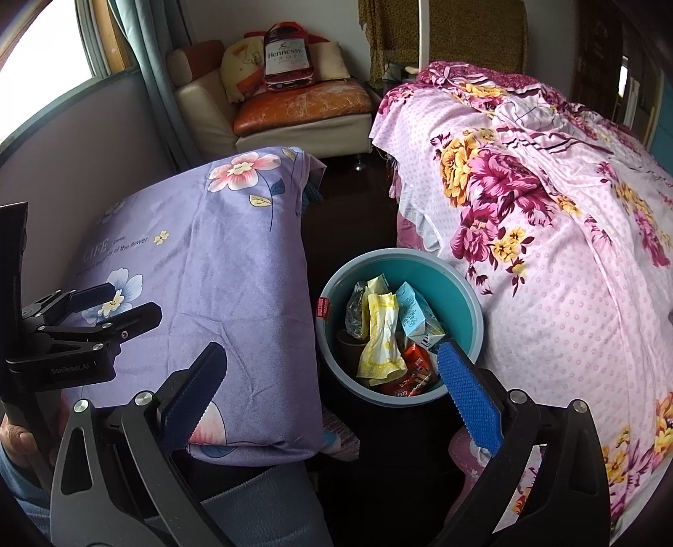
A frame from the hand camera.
Question: So which is further, the cream armchair near <269, 125> or the yellow wrapper near <381, 336>? Reply in plain English.
Answer: Seen from the camera, of the cream armchair near <269, 125> and the yellow wrapper near <381, 336> the further one is the cream armchair.

Question: Given the teal bin near <458, 290> and point <333, 365>, return the one farther from the camera. Reply in plain English.
Answer: In this photo, of the teal bin near <458, 290> and point <333, 365>, the more distant one is the teal bin near <458, 290>.

Question: how far away is the red wrapper near <414, 373> from the camera in this shot
Reply in plain English.
Answer: From the viewpoint of this photo, the red wrapper near <414, 373> is 351mm away.

Question: Quick one: point <165, 133> or the light-blue carton near <414, 316>, which is farther out from the camera? Reply in plain English.
Answer: When the light-blue carton near <414, 316> and point <165, 133> are compared by camera distance, the farther is point <165, 133>.

Question: Can you tell how far point <490, 260> is from the camera? Reply in plain English.
Answer: The camera is separated from point <490, 260> by 310mm.

Question: Taking 600mm as the threshold, is point <359, 380> beyond it from the camera? (yes/no)
Answer: no

Question: Which is more close to camera, point <487, 149> or point <221, 150>? Reply in plain English.
Answer: Of point <487, 149> and point <221, 150>, nearest the camera position is point <487, 149>.

Question: Estimate the camera's range to point <202, 255>. Reply in plain English.
Answer: Along the camera's viewing axis, point <202, 255> is 373mm out.

